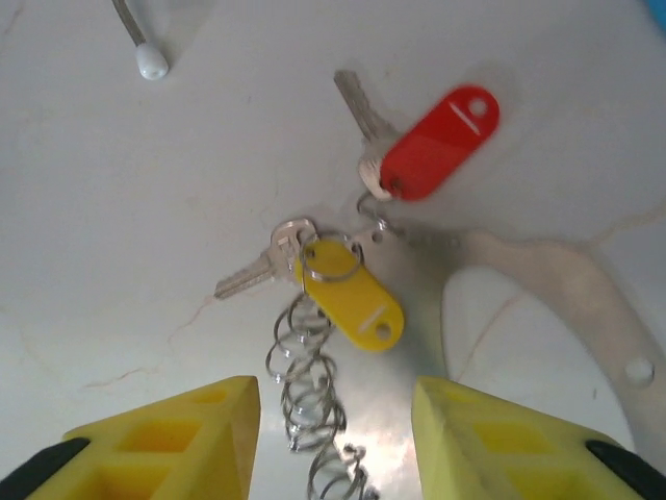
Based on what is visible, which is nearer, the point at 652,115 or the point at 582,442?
the point at 582,442

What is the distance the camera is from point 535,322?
14.6 centimetres

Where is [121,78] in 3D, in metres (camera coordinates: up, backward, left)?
(0.076, -0.181, 0.094)

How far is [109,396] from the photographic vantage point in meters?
0.19

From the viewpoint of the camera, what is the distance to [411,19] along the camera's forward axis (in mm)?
149

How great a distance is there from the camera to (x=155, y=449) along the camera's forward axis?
0.07 m

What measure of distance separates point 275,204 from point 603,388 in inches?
5.42

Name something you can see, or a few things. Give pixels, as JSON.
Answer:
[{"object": "keyring", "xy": [312, 395]}]

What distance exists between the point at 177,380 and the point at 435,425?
14.4cm

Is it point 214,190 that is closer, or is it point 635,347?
point 635,347

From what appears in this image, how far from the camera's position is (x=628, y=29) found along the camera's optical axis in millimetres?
133

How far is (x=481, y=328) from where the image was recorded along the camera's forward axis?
0.15 metres

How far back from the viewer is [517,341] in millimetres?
147

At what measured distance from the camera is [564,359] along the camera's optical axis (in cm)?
14.4

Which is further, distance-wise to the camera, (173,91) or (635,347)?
(173,91)

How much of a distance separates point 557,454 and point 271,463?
0.14 meters

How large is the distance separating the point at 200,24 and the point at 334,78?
0.06 m

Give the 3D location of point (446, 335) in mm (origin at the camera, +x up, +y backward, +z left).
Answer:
(-32, -153, -44)
